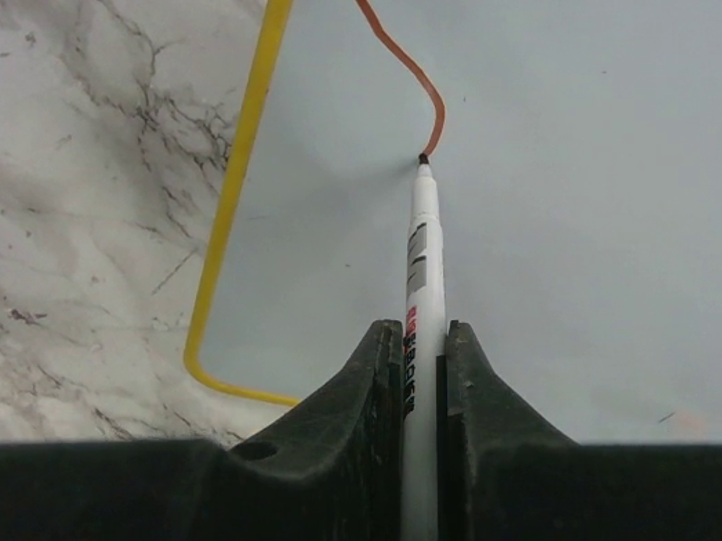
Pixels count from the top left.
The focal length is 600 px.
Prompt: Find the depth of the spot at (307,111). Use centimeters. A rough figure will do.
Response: 19 cm

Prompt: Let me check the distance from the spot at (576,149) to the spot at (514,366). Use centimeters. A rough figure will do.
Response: 12 cm

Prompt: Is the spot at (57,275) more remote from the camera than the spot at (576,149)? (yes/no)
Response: Yes

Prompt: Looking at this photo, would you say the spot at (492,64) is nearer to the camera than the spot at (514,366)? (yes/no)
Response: Yes

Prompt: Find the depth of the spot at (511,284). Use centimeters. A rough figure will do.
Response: 24 cm

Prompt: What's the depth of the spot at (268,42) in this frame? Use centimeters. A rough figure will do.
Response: 17 cm

